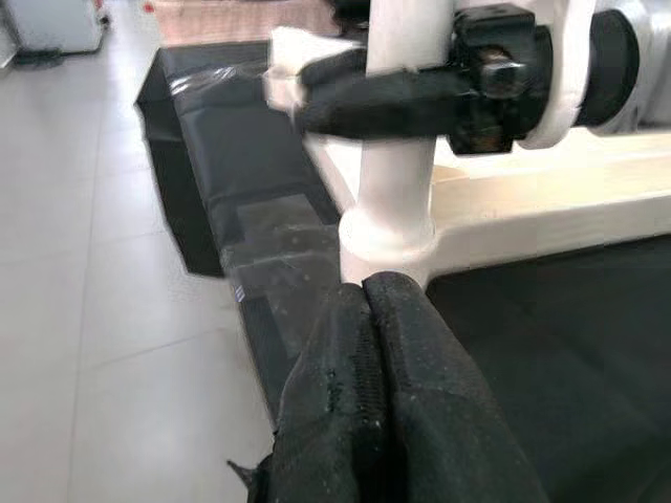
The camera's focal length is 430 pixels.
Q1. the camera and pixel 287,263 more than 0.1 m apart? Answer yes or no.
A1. yes

